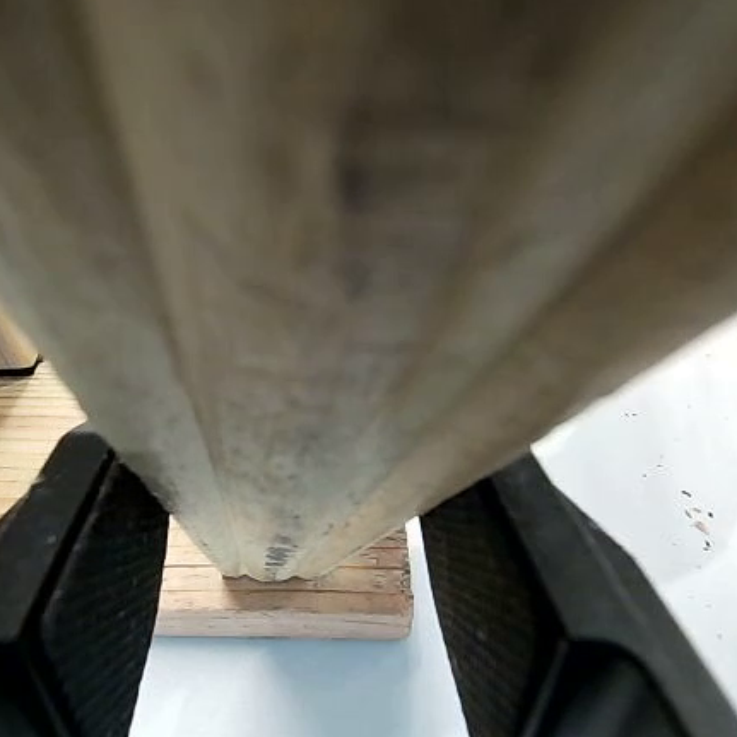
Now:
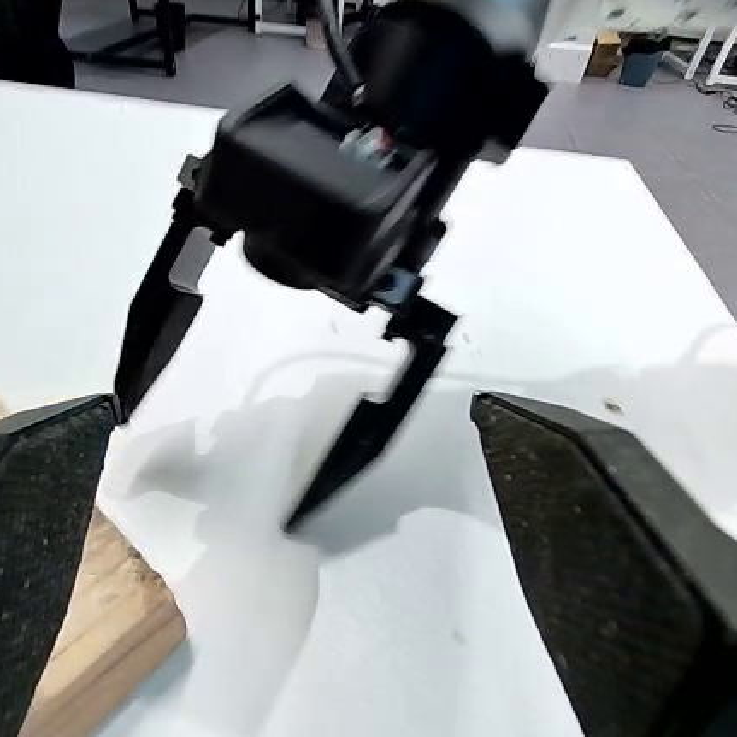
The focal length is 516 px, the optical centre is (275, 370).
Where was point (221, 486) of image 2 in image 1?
hidden
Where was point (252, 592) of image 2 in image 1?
hidden
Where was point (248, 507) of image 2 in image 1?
hidden
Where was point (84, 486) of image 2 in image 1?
on the gripper
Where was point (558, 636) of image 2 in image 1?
on the gripper
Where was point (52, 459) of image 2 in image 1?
on the gripper
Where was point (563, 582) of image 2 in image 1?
on the gripper
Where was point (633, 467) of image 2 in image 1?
on the gripper
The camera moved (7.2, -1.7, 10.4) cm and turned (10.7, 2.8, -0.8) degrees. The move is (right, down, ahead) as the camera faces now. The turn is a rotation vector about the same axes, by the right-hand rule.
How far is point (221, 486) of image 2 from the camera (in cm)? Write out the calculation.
In image 1: hidden, so can't triangulate
Estimated depth ≈ 20.5 cm
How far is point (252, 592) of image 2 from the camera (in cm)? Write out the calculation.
In image 1: hidden, so can't triangulate
Estimated depth ≈ 17.3 cm
